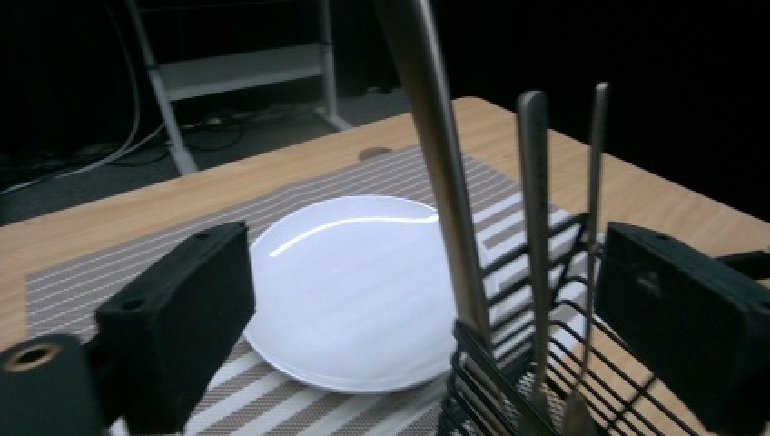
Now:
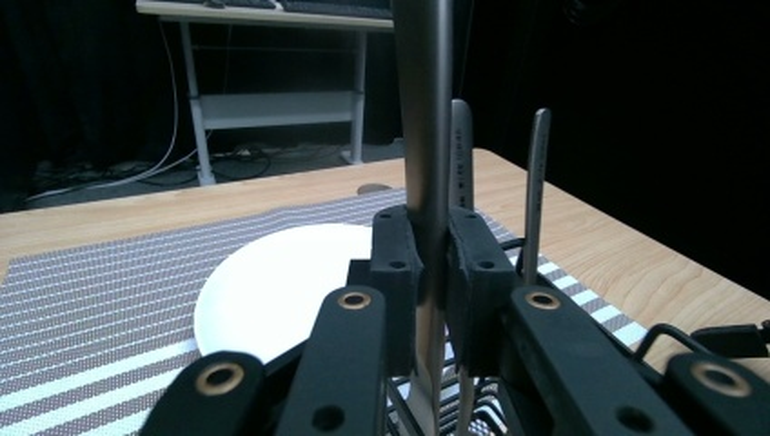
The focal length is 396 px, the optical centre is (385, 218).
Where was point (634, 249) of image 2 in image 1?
[636, 186]
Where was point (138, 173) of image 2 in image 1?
[106, 156]
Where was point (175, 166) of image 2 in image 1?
[143, 144]
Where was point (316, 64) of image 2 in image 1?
[277, 17]
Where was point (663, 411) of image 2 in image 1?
on the gripper
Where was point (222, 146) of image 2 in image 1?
[190, 116]
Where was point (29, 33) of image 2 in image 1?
out of view
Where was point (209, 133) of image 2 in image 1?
[175, 104]
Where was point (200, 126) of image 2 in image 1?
[164, 98]
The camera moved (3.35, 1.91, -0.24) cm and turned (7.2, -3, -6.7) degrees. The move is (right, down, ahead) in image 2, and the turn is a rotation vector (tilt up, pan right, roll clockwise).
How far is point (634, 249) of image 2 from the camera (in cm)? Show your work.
In image 1: (636, 186)
Lens distortion: small
With the camera's turn undone = (636, 186) rotated by (-7.2, 3, 6.7) degrees = (666, 267)
Shift in x = 666 - 634 = 32 px
Pixels from centre = 666 - 385 = 281 px
Depth = (focal length * move right - pixels from centre * move ahead) / shift = (396 * 3.35 - 281 * (-0.24)) / 32 = (1326.6 - (-67.44)) / 32 = 1394.04 / 32 = 43.6 cm
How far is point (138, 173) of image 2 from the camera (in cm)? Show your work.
In image 1: (106, 156)
Lens distortion: small
With the camera's turn undone = (106, 156) rotated by (-7.2, 3, 6.7) degrees = (146, 178)
Shift in x = 146 - 138 = 8 px, too small to triangulate
Depth by eye ~ 173.9 cm
